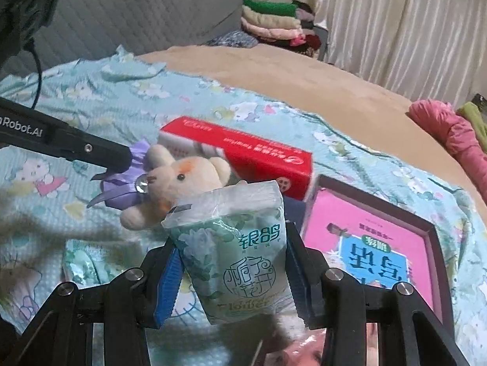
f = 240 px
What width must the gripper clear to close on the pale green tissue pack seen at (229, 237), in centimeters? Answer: 4.6 centimeters
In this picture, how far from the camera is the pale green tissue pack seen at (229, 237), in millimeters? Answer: 96 millimeters
